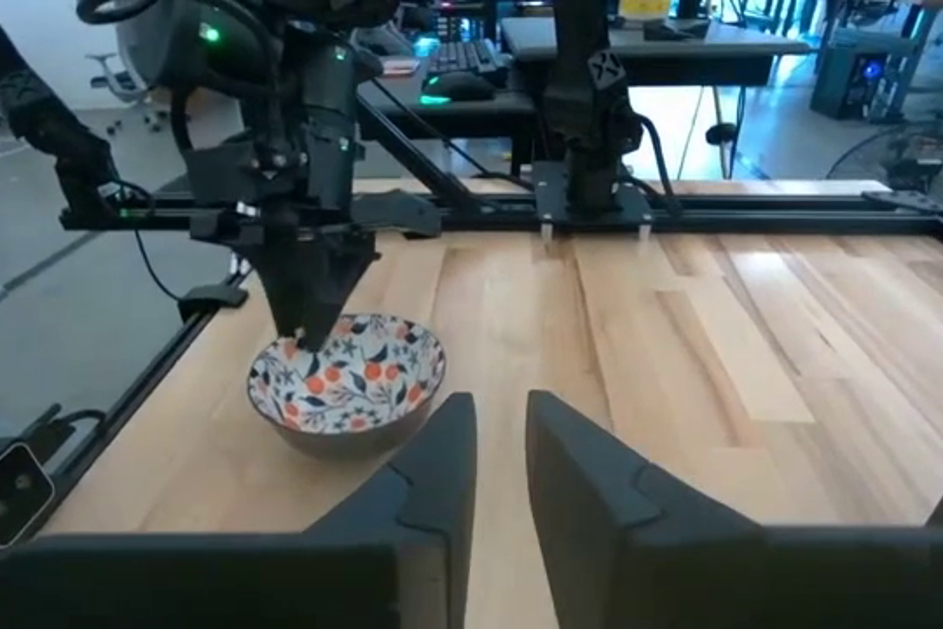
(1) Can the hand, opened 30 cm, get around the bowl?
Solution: yes
